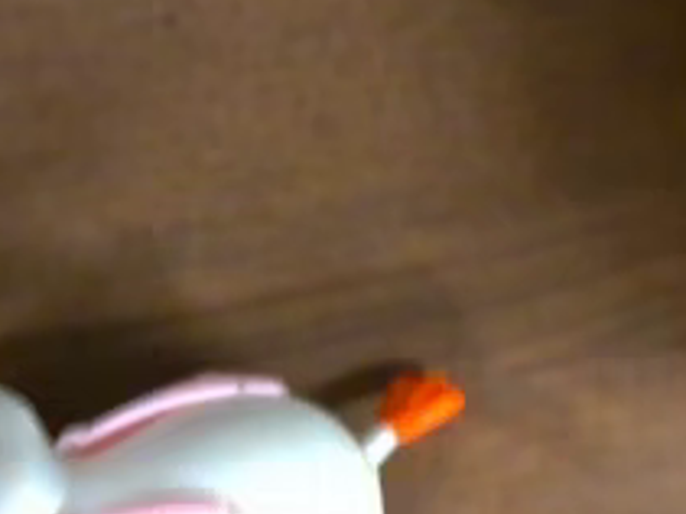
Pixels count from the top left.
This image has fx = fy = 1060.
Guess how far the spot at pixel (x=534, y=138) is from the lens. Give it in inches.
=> Roughly 9.5 in.
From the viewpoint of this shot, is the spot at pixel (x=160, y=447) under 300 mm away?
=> Yes.
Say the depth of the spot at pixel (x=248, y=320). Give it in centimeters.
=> Roughly 23.4 cm.
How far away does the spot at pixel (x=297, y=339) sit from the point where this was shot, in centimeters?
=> Roughly 23.3 cm.
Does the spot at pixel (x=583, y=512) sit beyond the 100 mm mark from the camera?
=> Yes.
